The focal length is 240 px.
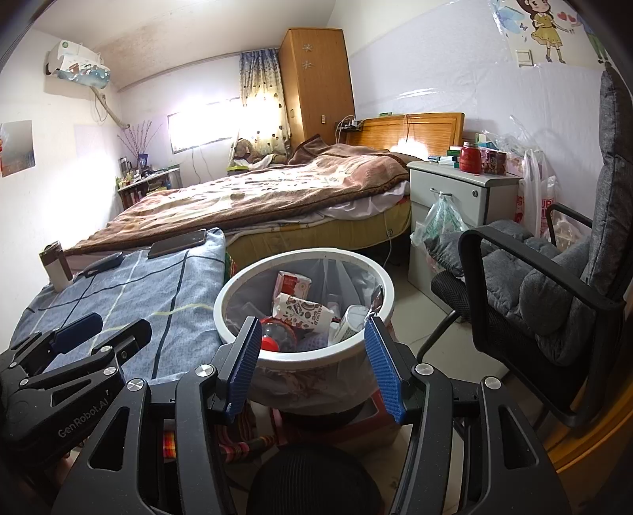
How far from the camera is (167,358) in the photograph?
23.1 cm

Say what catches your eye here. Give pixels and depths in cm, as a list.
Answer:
- crumpled patterned paper cup (303,310): 34.0 cm

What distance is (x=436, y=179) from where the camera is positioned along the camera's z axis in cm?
75.6

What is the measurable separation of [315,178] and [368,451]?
4.548 ft

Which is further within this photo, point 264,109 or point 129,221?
point 264,109

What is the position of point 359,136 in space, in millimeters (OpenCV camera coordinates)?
(436, -1128, 1939)

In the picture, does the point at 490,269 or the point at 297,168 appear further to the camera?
the point at 297,168

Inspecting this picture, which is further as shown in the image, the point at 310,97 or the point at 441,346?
the point at 310,97

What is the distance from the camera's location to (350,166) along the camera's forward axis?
1282 millimetres

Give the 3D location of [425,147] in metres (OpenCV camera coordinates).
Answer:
(0.670, -0.671, 1.190)

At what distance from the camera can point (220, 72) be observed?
213.6 centimetres

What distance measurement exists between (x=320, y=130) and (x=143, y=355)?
2.341 m

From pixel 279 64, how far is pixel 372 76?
1.343 meters

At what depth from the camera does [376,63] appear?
4.760 ft

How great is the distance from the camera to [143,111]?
2046 millimetres

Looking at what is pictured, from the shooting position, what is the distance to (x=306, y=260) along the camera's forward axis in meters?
0.421

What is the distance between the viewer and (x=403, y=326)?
89.0cm

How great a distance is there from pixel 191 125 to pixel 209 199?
191.6 centimetres
